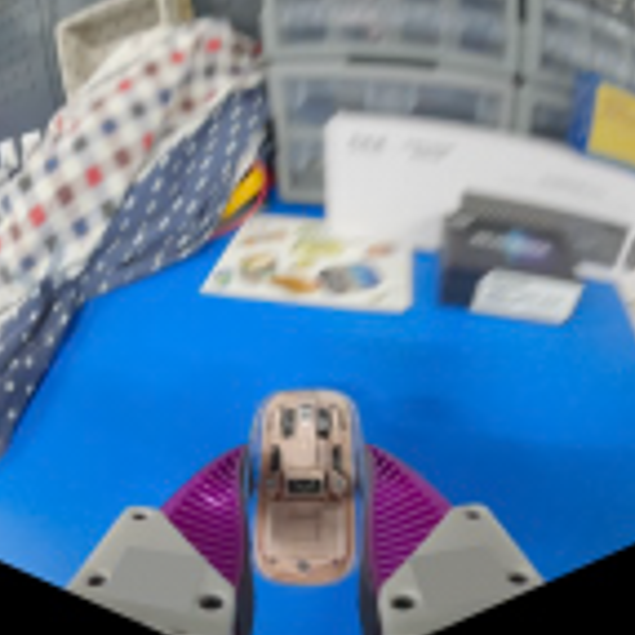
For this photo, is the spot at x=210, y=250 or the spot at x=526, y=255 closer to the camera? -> That would be the spot at x=526, y=255.
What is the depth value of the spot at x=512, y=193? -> That's 353mm.
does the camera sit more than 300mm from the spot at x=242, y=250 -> Yes
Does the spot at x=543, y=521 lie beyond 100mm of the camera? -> Yes
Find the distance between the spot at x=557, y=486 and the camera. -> Close to 223mm.
